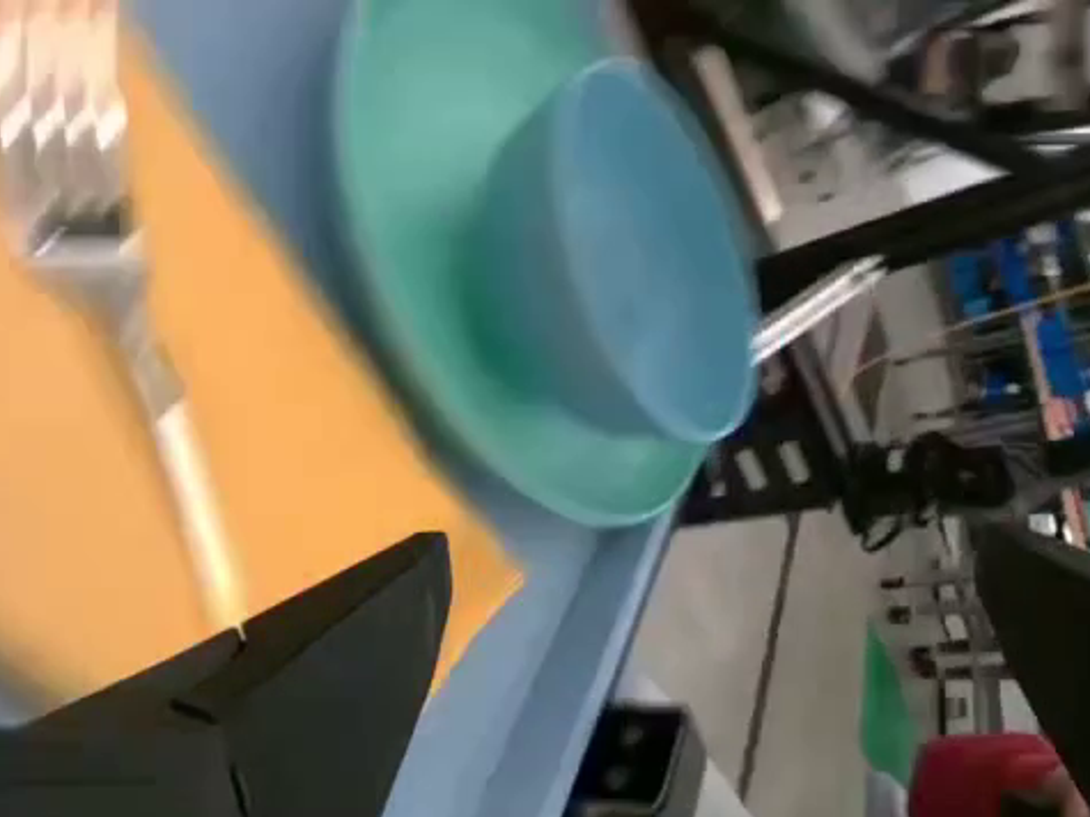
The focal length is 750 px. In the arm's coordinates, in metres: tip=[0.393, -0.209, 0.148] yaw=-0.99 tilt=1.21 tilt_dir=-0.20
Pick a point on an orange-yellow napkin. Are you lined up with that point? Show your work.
Orange-yellow napkin: pixel (44, 563)
Where the gripper would land if it went straight down: (141, 611)
Gap right in the image: about -0.021 m
Gap up in the image: about 0.008 m
Image right, in the arm's axes = (cos(yaw), sin(yaw)) = (cos(-0.99), sin(-0.99)) = (0.549, -0.836)
Image up, in the arm's axes = (-sin(yaw), cos(yaw)) = (0.836, 0.549)
Move = gap right * image right + gap up * image up = -0.021 * (0.549, -0.836) + 0.008 * (0.836, 0.549) = (-0.005, 0.022) m
New position = tip + move = (0.393, -0.209) + (-0.005, 0.022) = (0.388, -0.187) m
Length of the move = sqrt((-0.005)^2 + 0.022^2) = 0.023 m
Lined up (within 0.02 m)? 0.023 >= 0.02, so no
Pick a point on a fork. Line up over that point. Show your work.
Fork: pixel (60, 113)
Where the gripper would land if it went straight down: (141, 611)
Gap right in the image: about -0.046 m
Gap up in the image: about 0.113 m
Image right, in the arm's axes = (cos(yaw), sin(yaw)) = (cos(-0.99), sin(-0.99)) = (0.549, -0.836)
Image up, in the arm's axes = (-sin(yaw), cos(yaw)) = (0.836, 0.549)
Move = gap right * image right + gap up * image up = -0.046 * (0.549, -0.836) + 0.113 * (0.836, 0.549) = (0.069, 0.100) m
New position = tip + move = (0.393, -0.209) + (0.069, 0.100) = (0.462, -0.109) m
Length of the move = sqrt(0.069^2 + 0.100^2) = 0.121 m
Already lined up (within 0.02 m)? 0.121 >= 0.02, so no
